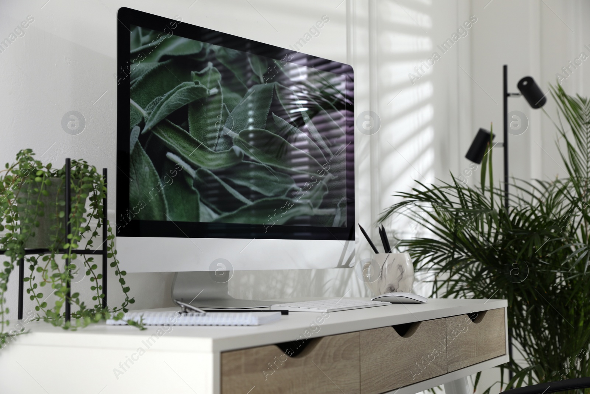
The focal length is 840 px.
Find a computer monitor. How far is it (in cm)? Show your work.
Position in the image: (229, 154)
Edge pixels: (125, 7), (307, 267)
Apparent size = sqrt((307 - 125)^2 + (267 - 7)^2) = 317 px
True size: about 57.6 cm
Distance = focal length * true size / apparent size = 840 * 57.6 / 317 = 152.6 cm
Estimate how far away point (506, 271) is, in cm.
213.8
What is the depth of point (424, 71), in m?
2.692
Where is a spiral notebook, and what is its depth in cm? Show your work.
Position in the image: (197, 319)
Edge pixels: (107, 320), (280, 318)
Apparent size = sqrt((280 - 107)^2 + (320 - 318)^2) = 173 px
True size: about 25.1 cm
Distance = focal length * true size / apparent size = 840 * 25.1 / 173 = 121.9 cm
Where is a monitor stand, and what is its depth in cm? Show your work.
Position in the image: (209, 290)
Edge pixels: (173, 282), (270, 305)
Apparent size = sqrt((270 - 173)^2 + (305 - 282)^2) = 100 px
True size: about 18.0 cm
Distance = focal length * true size / apparent size = 840 * 18.0 / 100 = 151.2 cm
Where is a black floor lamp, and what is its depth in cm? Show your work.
Position in the image: (483, 135)
Edge pixels: (507, 67), (510, 376)
Apparent size = sqrt((510 - 507)^2 + (376 - 67)^2) = 309 px
True size: about 96.0 cm
Distance = focal length * true size / apparent size = 840 * 96.0 / 309 = 261.0 cm
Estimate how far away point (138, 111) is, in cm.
141.1
